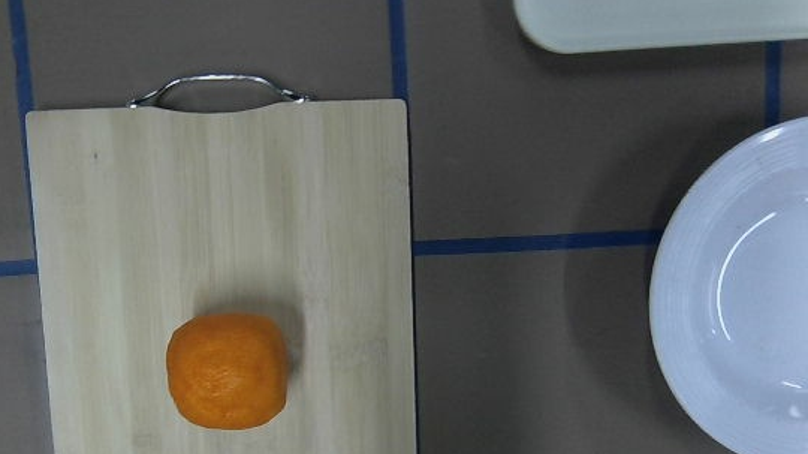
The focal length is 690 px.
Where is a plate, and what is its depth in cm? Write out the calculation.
Pixel: (729, 271)
Edge pixels: (728, 152), (728, 447)
Size in pixels = 447 - 152 = 295 px
Real size ≈ 18.4 cm
Depth = focal length * real size / size in pixels = 690 * 18.4 / 295 = 43.0 cm
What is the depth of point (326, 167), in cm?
44.6
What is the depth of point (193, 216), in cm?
44.9
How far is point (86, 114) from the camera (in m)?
0.44
